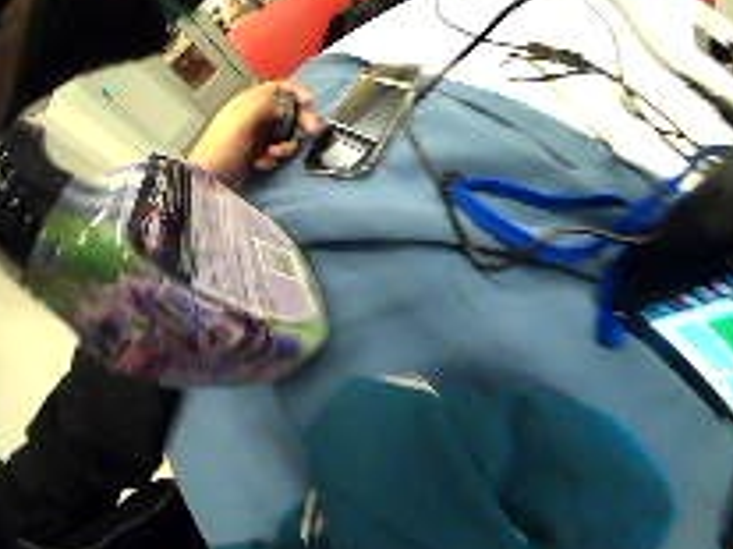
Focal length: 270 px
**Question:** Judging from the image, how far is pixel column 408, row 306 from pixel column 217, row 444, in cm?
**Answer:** About 19 cm, straight-line.

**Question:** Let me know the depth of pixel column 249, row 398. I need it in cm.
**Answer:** Depth: 19 cm.

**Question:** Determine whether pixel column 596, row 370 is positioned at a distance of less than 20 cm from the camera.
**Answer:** yes

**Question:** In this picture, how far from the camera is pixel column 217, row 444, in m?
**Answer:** Looks like 0.18 m.

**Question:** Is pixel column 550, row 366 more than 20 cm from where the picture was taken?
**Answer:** no

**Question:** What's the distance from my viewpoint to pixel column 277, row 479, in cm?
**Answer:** Maybe 15 cm.

